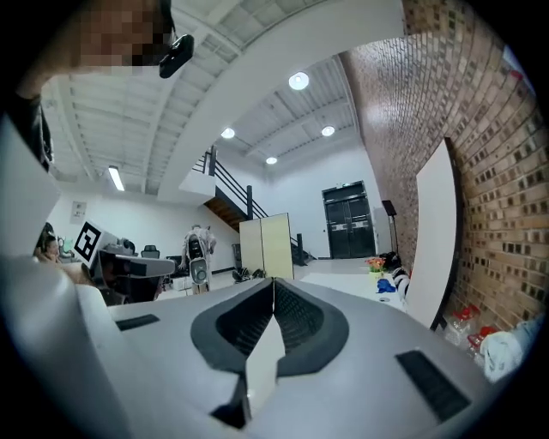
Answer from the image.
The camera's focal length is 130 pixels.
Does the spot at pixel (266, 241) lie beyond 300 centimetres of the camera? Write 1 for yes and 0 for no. 1
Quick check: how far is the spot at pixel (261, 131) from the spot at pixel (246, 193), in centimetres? 312.0 centimetres.
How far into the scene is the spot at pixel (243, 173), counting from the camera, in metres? 6.175 metres.
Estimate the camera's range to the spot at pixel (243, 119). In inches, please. 178.8 inches.
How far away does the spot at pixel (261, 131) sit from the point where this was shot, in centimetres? 535.3 centimetres.
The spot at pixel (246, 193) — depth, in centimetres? 484.0 centimetres.
